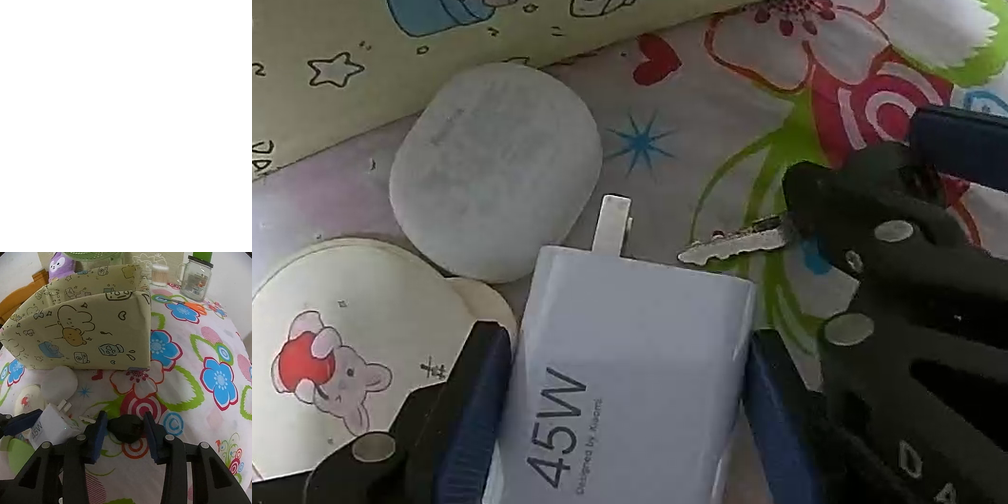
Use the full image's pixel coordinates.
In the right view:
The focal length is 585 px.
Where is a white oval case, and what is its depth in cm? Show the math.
Pixel: (495, 181)
Opposite edges: (436, 263), (556, 77)
Size in pixels = √((556 − 436)² + (263 − 77)²) = 221 px
True size ≈ 5.3 cm
Distance from the camera = focal length × true size ÷ size in pixels = 585 × 5.3 ÷ 221 = 14.0 cm
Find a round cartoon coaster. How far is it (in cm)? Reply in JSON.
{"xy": [331, 371], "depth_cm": 12.3}
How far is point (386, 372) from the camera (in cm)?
12.4
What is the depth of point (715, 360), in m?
0.11
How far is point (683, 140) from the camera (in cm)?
15.4
